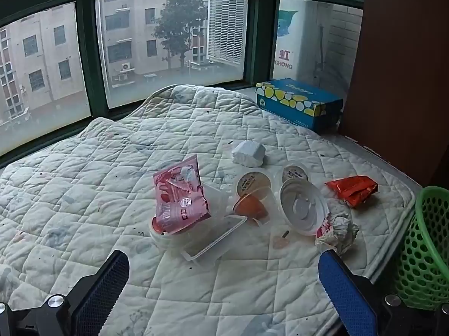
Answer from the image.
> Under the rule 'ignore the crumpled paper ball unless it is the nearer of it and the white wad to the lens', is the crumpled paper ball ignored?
no
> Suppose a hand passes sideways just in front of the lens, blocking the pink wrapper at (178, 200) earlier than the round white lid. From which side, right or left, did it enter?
left
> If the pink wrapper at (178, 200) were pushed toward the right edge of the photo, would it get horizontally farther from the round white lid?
no
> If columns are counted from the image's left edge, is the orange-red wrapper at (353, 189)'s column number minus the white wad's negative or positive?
positive
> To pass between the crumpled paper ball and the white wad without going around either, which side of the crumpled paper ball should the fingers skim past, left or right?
left
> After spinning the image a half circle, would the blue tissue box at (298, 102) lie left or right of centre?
left
